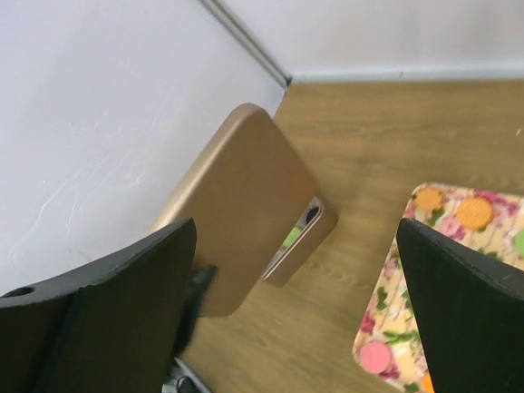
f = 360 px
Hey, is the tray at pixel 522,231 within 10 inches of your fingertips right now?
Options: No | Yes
No
